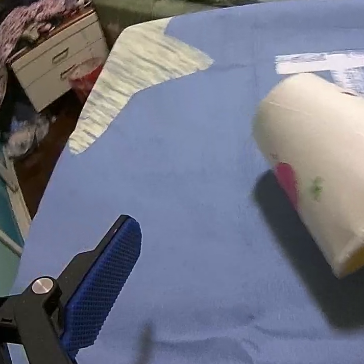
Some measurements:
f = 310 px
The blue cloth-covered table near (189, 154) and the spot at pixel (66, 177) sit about 98 mm from each other.
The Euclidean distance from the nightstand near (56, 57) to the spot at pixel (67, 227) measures 1718 mm.
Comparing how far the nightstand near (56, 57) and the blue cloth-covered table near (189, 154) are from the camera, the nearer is the blue cloth-covered table.
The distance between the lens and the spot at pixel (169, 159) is 204 mm.
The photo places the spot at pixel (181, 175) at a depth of 191 mm.
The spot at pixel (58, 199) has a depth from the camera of 214 mm.
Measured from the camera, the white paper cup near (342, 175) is 103 mm away.
